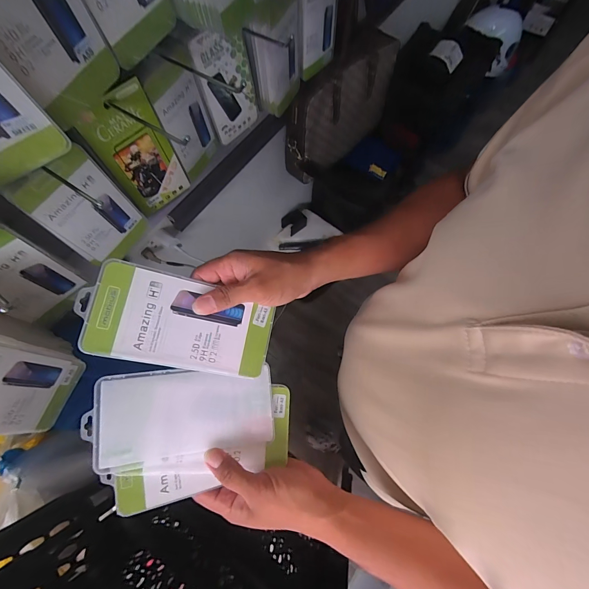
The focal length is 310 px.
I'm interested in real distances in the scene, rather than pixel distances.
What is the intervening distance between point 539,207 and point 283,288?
21.4 centimetres

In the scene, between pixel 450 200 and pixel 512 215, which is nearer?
pixel 512 215

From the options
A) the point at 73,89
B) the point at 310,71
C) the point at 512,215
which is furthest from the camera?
the point at 310,71

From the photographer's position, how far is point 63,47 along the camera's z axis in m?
0.256

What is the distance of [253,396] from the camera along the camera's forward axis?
35.1cm

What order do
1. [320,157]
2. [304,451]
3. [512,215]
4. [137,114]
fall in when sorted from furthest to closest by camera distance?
[304,451]
[320,157]
[137,114]
[512,215]

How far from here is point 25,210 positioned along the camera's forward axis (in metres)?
0.328

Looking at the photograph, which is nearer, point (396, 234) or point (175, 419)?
point (175, 419)

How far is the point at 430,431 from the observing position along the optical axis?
0.203 m

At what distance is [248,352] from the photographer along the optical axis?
0.343 meters

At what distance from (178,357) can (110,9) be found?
32.0 cm

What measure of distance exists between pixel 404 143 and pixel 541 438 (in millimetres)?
1535

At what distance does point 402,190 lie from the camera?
1.122 m

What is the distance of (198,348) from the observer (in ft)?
1.054

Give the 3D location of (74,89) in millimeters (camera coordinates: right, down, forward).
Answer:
(-223, -207, 316)

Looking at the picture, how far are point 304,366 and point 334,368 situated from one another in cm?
13.8

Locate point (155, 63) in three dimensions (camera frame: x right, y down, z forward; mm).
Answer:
(-163, -272, 367)

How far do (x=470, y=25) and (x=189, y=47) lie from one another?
1482 mm

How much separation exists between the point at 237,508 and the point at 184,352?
164 mm

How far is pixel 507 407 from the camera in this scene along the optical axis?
15.9cm

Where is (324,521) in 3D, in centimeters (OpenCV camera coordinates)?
(2.9, 22.4, 30.8)

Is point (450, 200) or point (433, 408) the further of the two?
point (450, 200)

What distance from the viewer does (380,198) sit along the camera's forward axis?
1.090m
